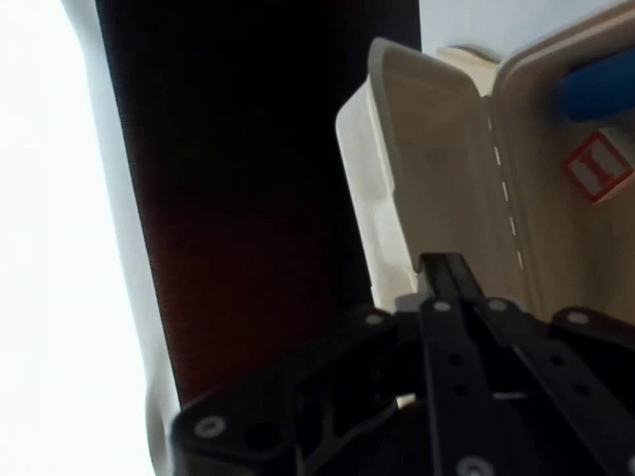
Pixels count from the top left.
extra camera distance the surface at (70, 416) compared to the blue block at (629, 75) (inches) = 24.3
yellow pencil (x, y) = not visible
